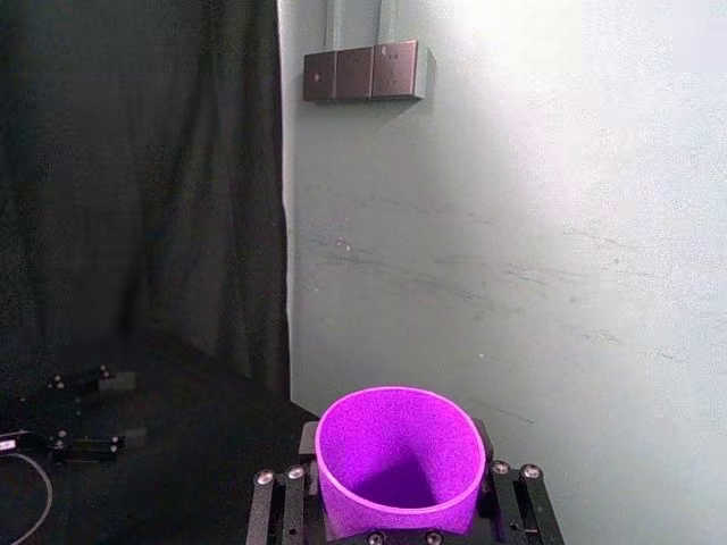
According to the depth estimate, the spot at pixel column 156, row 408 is 63.4 centimeters from the camera.
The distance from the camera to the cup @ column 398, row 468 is 16.3 centimeters.
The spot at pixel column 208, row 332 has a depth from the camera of 97.8 centimeters.
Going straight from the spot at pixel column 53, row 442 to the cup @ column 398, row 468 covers 36.7 centimeters.
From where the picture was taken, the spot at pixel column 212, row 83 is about 89.3 centimeters away.
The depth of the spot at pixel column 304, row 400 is 111.6 centimeters.
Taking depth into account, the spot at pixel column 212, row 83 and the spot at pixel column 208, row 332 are 51.9 centimeters apart.
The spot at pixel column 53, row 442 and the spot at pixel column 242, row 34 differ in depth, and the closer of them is the spot at pixel column 53, row 442.
